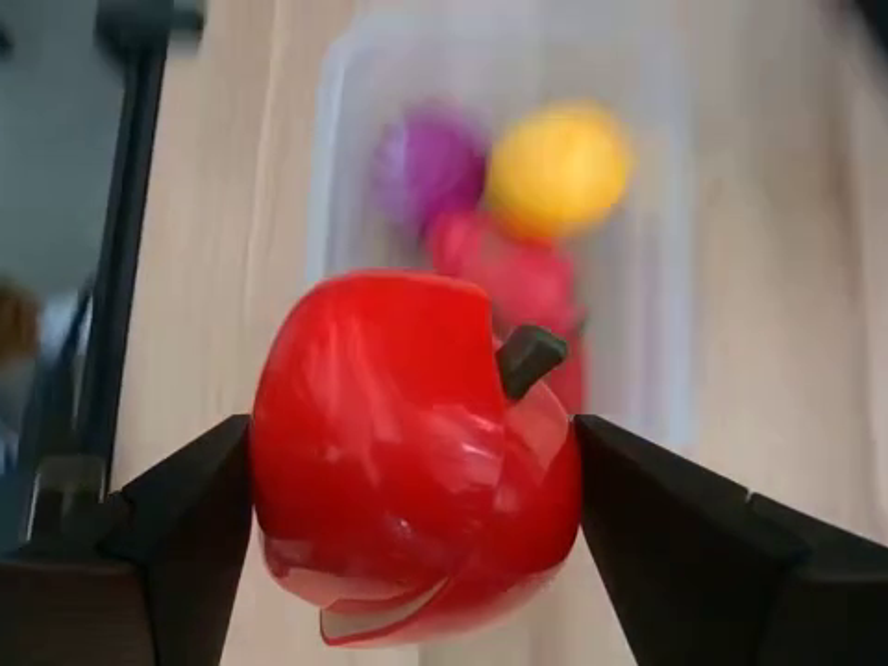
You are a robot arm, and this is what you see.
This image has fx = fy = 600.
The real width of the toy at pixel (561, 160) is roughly 5.1 cm.
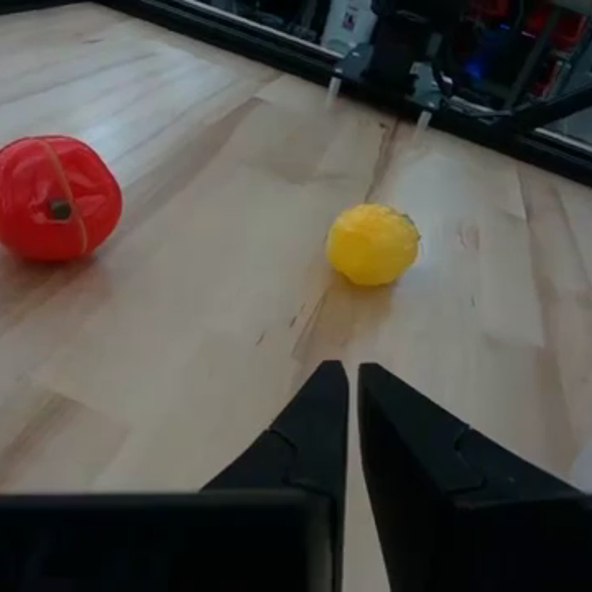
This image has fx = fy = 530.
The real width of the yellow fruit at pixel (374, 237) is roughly 4.6 cm.
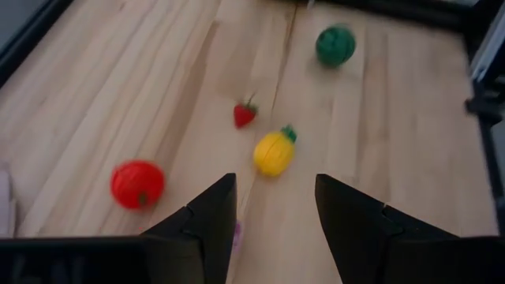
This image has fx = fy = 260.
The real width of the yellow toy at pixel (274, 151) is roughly 4.5 cm.
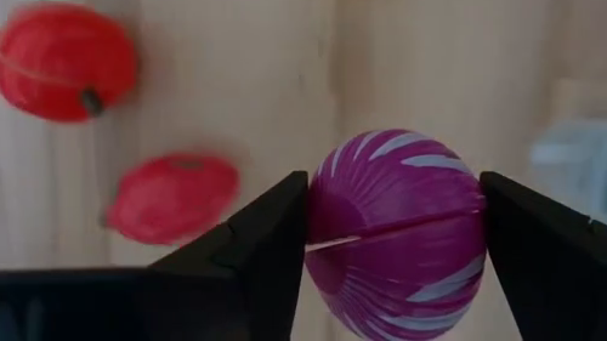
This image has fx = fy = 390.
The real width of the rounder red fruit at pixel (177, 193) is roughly 5.4 cm.
